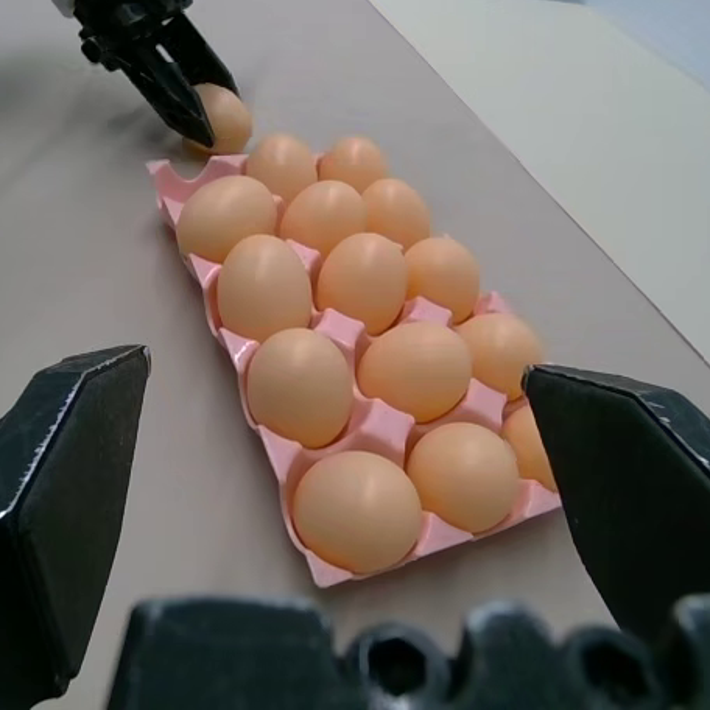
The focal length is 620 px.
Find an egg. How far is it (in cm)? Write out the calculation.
Location: (355, 506)
Edge pixels: (299, 481), (416, 540)
Apparent size = sqrt((416 - 299)^2 + (540 - 481)^2) = 131 px
True size ≈ 4.2 cm
Depth = focal length * true size / apparent size = 620 * 4.2 / 131 = 19.9 cm
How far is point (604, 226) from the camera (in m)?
0.43
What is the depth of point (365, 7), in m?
0.66
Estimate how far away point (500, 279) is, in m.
0.36
